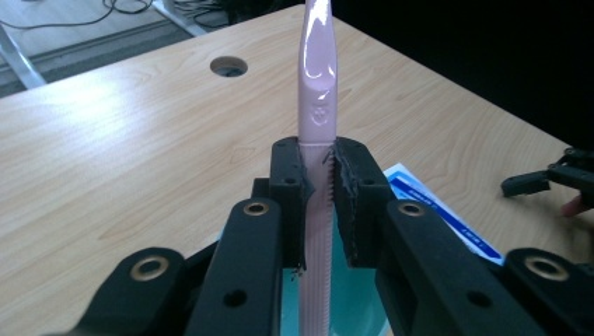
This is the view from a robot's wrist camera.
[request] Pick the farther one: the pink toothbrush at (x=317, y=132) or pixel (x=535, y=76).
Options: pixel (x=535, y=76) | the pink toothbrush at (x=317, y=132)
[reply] pixel (x=535, y=76)
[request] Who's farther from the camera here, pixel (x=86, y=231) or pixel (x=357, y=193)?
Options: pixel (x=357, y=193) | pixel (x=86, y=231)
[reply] pixel (x=86, y=231)
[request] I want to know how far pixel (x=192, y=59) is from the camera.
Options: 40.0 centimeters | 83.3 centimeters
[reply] 40.0 centimeters
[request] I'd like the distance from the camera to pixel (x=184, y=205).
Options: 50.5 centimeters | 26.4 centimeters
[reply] 26.4 centimeters
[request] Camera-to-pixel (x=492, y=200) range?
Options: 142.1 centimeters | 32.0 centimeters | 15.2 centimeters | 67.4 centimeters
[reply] 32.0 centimeters
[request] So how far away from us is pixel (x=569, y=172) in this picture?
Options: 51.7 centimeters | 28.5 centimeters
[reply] 28.5 centimeters
